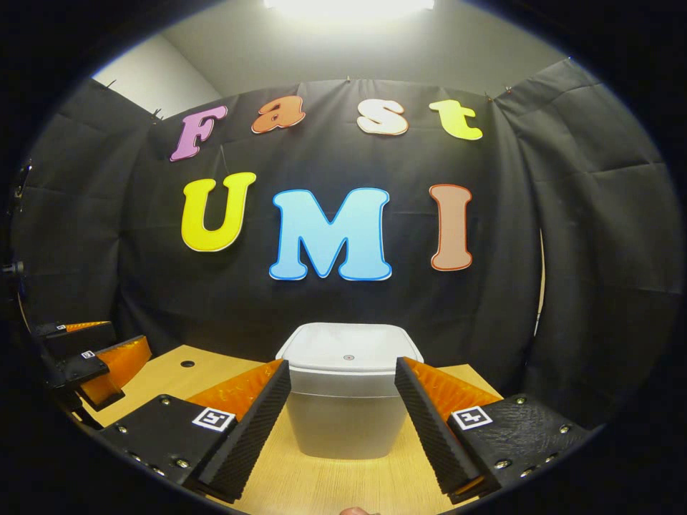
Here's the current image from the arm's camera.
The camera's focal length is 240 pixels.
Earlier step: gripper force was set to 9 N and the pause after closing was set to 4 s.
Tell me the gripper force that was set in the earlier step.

The gripper force was set to 9 N.

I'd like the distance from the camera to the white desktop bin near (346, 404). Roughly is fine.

approximately 225 millimeters

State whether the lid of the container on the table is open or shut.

Shut

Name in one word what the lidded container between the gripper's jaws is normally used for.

Trash

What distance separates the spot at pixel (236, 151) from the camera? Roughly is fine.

approximately 665 millimeters

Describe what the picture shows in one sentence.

A fisheye view shows a gripper with black and orange jaws in front of a white lidded bin on a light wooden table, with colourful letters spelling "Fast UMI" on a black curtain behind.

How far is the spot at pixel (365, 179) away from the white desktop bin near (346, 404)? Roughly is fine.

approximately 617 millimeters

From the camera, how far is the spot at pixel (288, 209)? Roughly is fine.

approximately 625 millimeters

